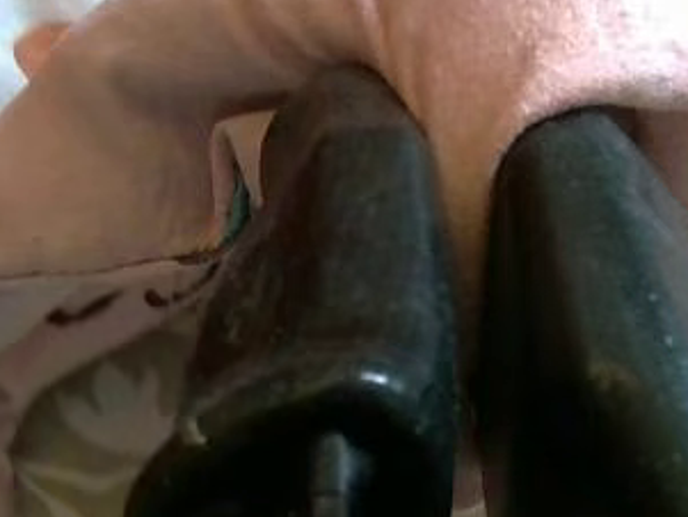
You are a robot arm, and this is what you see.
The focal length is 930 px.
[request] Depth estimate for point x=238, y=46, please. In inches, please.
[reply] Estimated at 3.7 inches.
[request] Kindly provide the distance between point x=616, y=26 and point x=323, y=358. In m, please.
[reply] Approximately 0.036 meters.
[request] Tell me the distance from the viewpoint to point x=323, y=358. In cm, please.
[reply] It's 6.9 centimeters away.
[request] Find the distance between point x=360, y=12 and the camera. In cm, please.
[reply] It's 8.4 centimeters away.
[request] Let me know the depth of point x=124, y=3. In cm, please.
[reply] 10.4 centimeters.
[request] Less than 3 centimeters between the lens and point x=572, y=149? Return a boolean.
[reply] False
